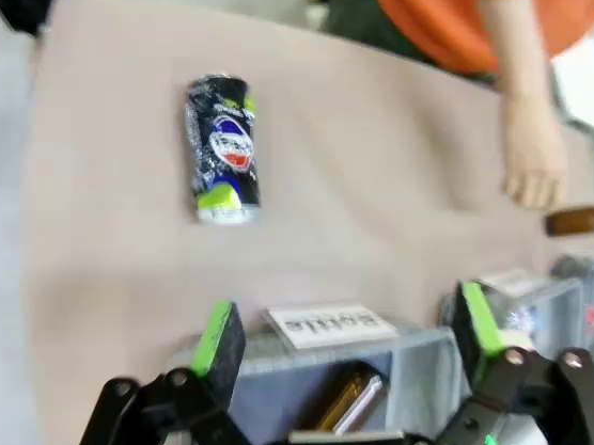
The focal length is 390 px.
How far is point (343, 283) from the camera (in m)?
0.414
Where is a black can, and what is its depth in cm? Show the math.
Pixel: (219, 151)
Endpoints: (216, 74), (226, 224)
Size in the image = √((226 − 216)² + (224 − 74)²) = 150 px
Real size ≈ 13.4 cm
Depth = focal length × real size / size in the image = 390 × 13.4 / 150 = 34.8 cm
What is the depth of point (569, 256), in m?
0.618
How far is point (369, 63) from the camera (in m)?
0.480
